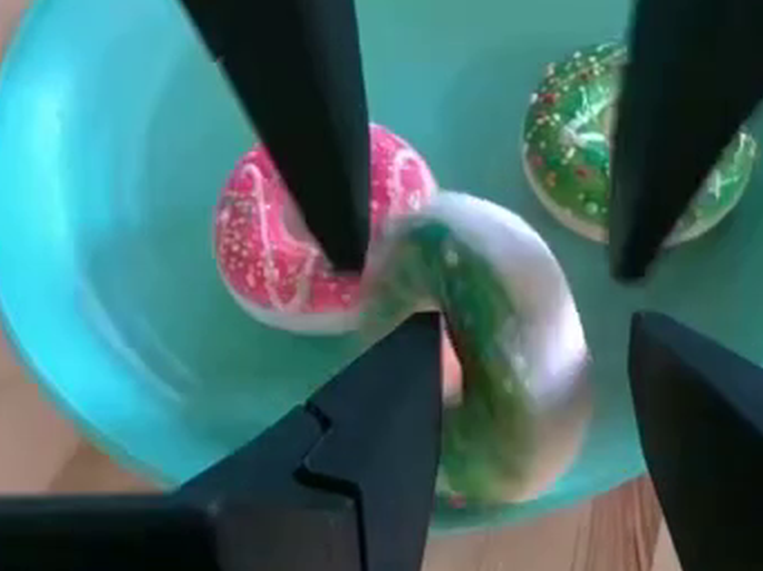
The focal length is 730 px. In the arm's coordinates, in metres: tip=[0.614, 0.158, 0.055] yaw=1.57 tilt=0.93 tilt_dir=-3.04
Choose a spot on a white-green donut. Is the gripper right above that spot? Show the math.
White-green donut: at (478, 344)
Where the gripper would land: (548, 341)
Gap right in the picture ≈ -0.010 m
Gap up in the picture ≈ -0.002 m
Picture right, in the arm's axes = (cos(yaw), sin(yaw)) = (cos(1.57), sin(1.57)) = (0.001, 1.000)
Picture up, in the arm's axes = (-sin(yaw), cos(yaw)) = (-1.000, 0.001)
Move = gap right × picture right + gap up × picture up = -0.010 × (0.001, 1.000) + (-0.002) × (-1.000, 0.001) = (0.002, -0.010) m
Goal = tip + move = (0.614, 0.158) + (0.002, -0.010) = (0.616, 0.148) m
Distance to move = √(0.002² + (-0.010)²) = 0.010 m
Lined up (within 0.02 m)? 0.010 < 0.02, so yes
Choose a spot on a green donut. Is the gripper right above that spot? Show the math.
Green donut: at (581, 132)
Where the gripper would land: (548, 341)
Gap right in the picture ≈ 0.008 m
Gap up in the picture ≈ 0.052 m
Picture right, in the arm's axes = (cos(yaw), sin(yaw)) = (cos(1.57), sin(1.57)) = (0.001, 1.000)
Picture up, in the arm's axes = (-sin(yaw), cos(yaw)) = (-1.000, 0.001)
Move = gap right × picture right + gap up × picture up = 0.008 × (0.001, 1.000) + 0.052 × (-1.000, 0.001) = (-0.052, 0.008) m
Goal = tip + move = (0.614, 0.158) + (-0.052, 0.008) = (0.562, 0.166) m
Distance to move = √((-0.052)² + 0.008²) = 0.053 m
Lined up (within 0.02 m)? 0.053 ≥ 0.02, so no
